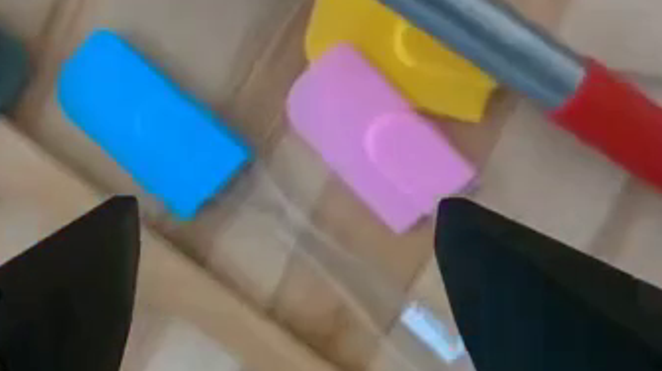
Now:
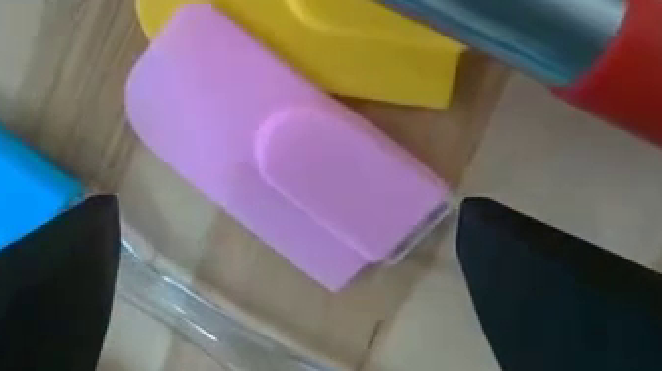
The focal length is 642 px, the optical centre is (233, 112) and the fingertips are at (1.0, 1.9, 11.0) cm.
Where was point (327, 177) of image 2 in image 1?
[406, 157]
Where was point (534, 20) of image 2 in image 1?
[538, 72]
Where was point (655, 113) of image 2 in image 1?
[599, 132]
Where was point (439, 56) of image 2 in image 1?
[479, 89]
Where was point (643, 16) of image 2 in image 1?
[594, 79]
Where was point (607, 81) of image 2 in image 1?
[573, 112]
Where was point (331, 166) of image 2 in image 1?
[409, 150]
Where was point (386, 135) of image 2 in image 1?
[443, 134]
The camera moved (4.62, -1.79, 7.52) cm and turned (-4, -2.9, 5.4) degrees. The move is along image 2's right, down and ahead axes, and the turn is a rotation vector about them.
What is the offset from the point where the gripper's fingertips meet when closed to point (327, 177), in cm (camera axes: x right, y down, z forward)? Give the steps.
Match in image 1: (406, 157)
Lens distortion: small
With the camera's turn undone = (406, 157) rotated by (4, 2.9, -5.4) degrees = (442, 94)
Shift in x = 442 − 327 = 115 px
Pixels from centre = 442 − 233 = 209 px
Depth = (focal length × move right − pixels from centre × move ahead) / shift = (642 × 4.62 − 209 × 7.52) / 115 = (2966.04 − 1571.68) / 115 = 1394.36 / 115 = 12.1 cm
Right of the camera = (x − centre x) × depth / focal length = (327 − 233) × 12.1 / 642 = 1.8 cm
Down from the camera = (y − centre y) × depth / focal length = (177 − 112) × 12.1 / 642 = 1.2 cm
From the fingertips = (right, down, depth) − fingertips = (1.8, 1.2, 12.1) − (1.0, 1.9, 11.0) = (0.8, -0.7, 1.1) cm
Between the fingers? maybe
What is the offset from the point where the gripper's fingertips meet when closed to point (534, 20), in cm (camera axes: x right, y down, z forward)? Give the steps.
Match in image 1: (538, 72)
Lens distortion: too large to triangulate
Depth by eye ≈ 9.3 cm
Right of the camera = (x − centre x) × depth / focal length = (534 − 233) × 9.3 / 642 = 4.4 cm
Down from the camera = (y − centre y) × depth / focal length = (20 − 112) × 9.3 / 642 = -1.3 cm
From the fingertips = (right, down, depth) − fingertips = (4.4, -1.3, 9.3) − (1.0, 1.9, 11.0) = (3.4, -3.2, -1.7) cm
Between the fingers? no
